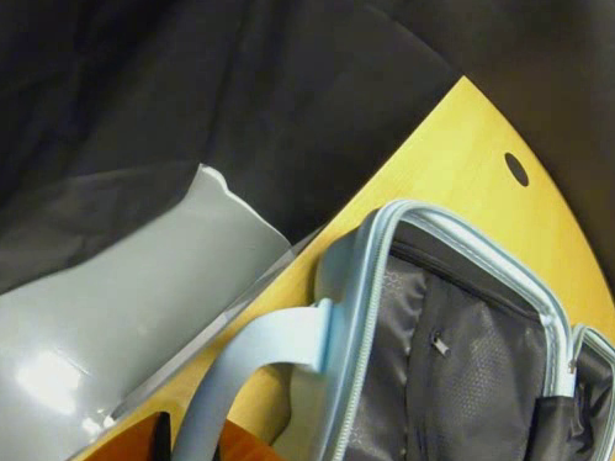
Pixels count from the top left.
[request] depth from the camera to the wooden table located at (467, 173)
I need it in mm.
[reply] 401 millimetres or so.
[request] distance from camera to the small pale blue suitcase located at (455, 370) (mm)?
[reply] Its depth is about 220 millimetres.
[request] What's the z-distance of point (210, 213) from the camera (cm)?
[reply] It's 99.1 centimetres away.
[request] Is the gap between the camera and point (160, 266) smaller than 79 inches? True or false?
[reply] True
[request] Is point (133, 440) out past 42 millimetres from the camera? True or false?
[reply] True
